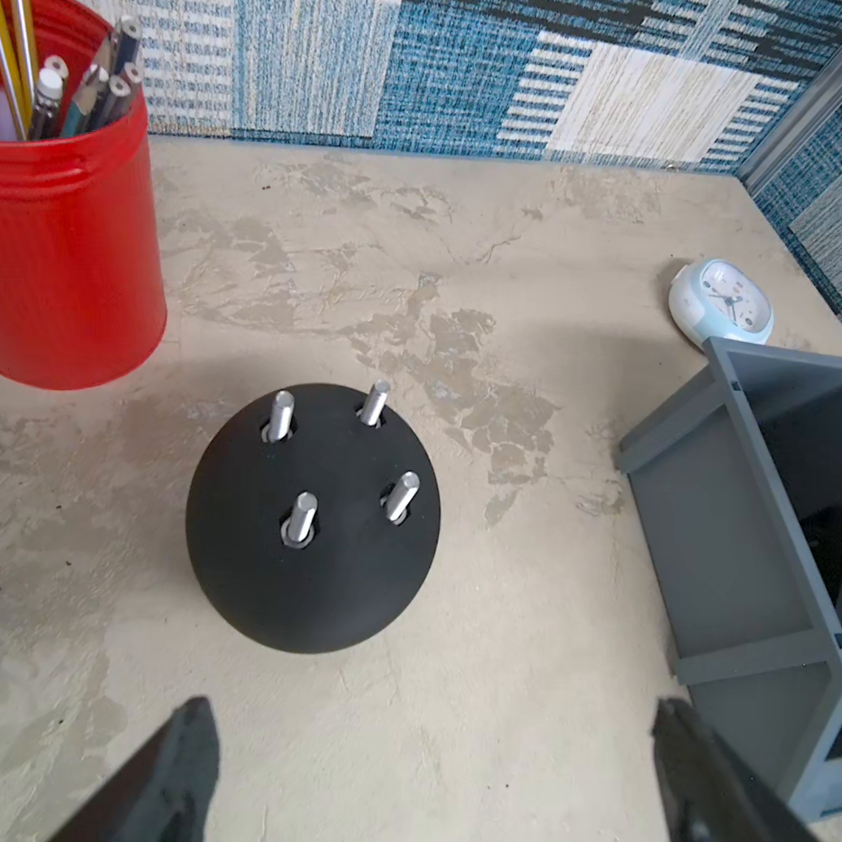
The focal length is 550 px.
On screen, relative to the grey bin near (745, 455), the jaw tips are lower.
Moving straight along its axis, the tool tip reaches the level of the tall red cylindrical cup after 17.2 centimeters.
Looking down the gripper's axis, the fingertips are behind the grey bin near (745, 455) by 21.1 centimeters.
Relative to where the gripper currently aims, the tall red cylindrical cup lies 16.8 centimeters to the left and 5.5 centimeters up.
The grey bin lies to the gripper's right.
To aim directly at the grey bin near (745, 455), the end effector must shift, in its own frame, down.
